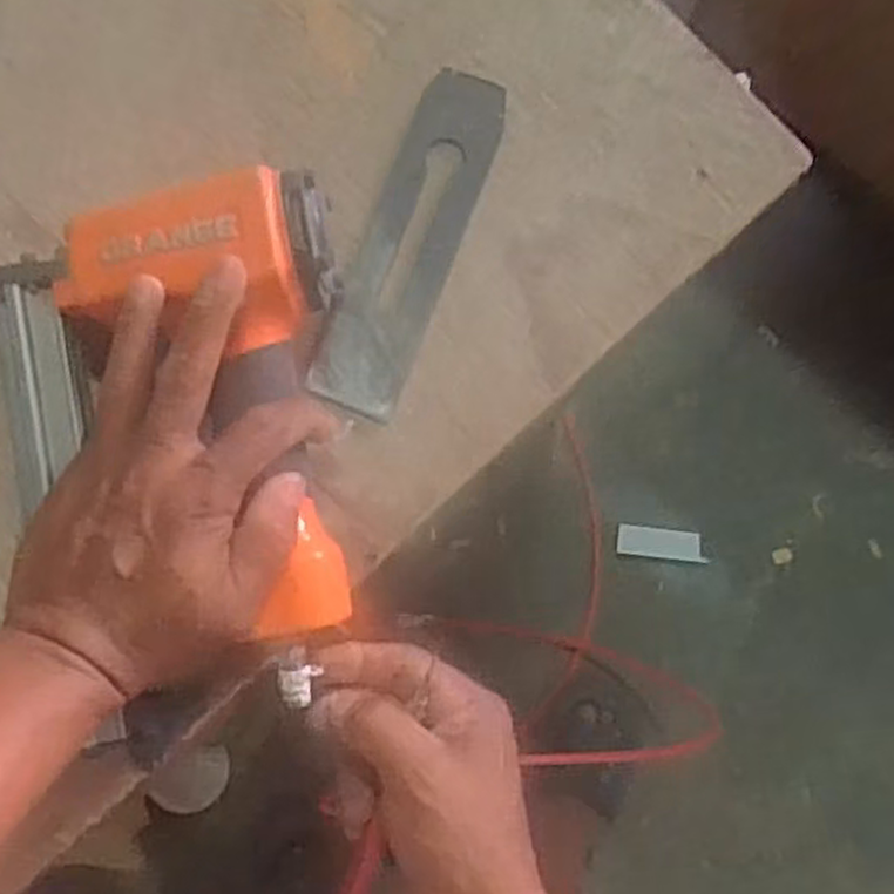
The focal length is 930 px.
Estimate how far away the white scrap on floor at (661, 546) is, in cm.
119.4
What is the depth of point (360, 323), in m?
0.441
